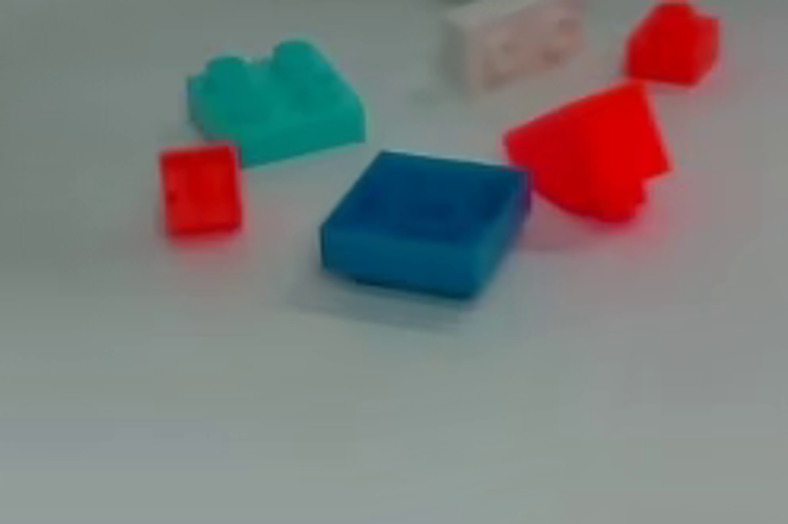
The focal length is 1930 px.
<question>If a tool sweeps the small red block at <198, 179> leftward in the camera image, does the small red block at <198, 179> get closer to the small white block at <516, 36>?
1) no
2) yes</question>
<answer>1) no</answer>
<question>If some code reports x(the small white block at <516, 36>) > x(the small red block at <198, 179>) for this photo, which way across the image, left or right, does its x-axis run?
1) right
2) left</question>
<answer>1) right</answer>
